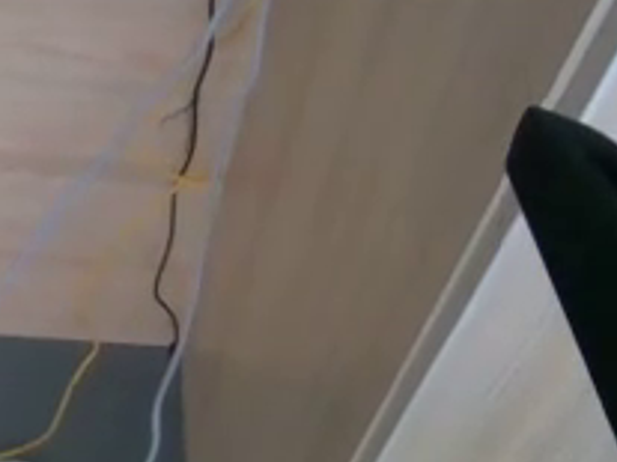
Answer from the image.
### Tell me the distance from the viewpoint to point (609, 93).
17.6 in

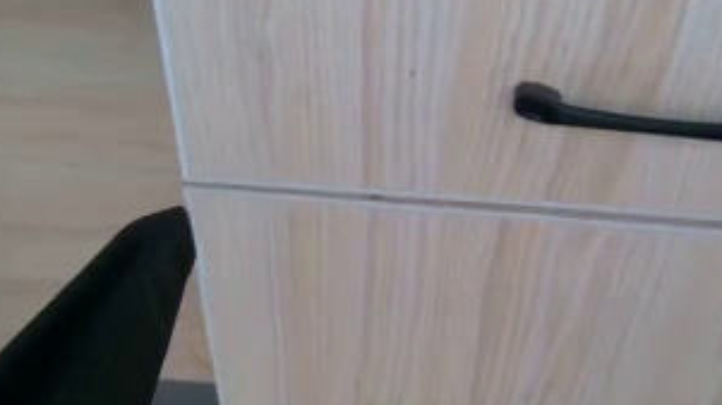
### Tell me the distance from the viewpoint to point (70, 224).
45.0 in

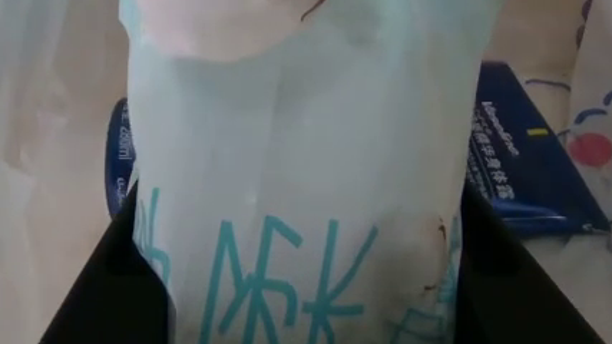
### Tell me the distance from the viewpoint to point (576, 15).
8.7 in

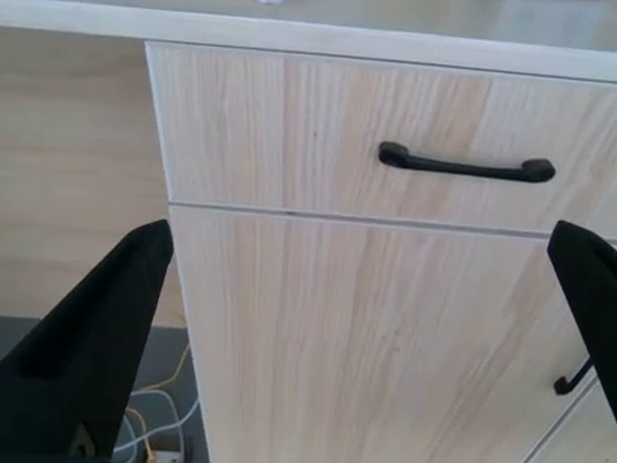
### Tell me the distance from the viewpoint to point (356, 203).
14.3 in

